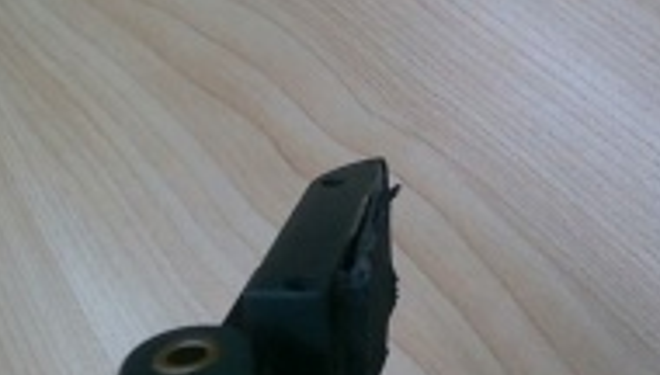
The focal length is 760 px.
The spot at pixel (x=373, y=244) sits 0.085 m from the camera.
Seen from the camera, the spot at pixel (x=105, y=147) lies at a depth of 0.253 m.
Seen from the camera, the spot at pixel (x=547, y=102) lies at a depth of 0.206 m.
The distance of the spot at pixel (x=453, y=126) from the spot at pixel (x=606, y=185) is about 0.047 m.
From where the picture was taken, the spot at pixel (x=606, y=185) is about 0.190 m away.
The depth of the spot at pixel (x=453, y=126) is 0.213 m.
